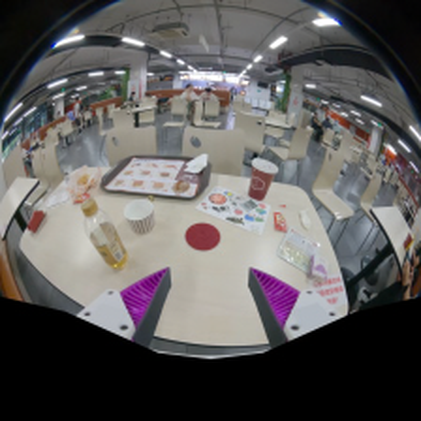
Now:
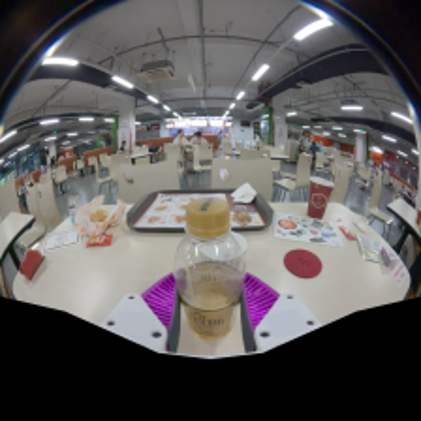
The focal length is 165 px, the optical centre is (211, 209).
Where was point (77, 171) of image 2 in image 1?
[84, 122]
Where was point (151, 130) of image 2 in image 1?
[164, 81]
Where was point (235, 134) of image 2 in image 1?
[251, 93]
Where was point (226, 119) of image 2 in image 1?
[243, 77]
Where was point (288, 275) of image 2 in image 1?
[182, 242]
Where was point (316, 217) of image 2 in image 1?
[255, 197]
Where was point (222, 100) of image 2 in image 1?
[240, 60]
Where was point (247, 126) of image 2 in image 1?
[264, 88]
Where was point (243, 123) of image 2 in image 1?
[260, 83]
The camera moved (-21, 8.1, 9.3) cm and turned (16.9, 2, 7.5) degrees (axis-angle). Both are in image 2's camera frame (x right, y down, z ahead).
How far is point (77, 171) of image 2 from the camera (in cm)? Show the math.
Match in image 1: (84, 122)
Lens distortion: too large to triangulate
Depth ≈ 485.3 cm
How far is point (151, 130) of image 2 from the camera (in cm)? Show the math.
Match in image 1: (164, 81)
Lens distortion: too large to triangulate
Depth ≈ 666.8 cm
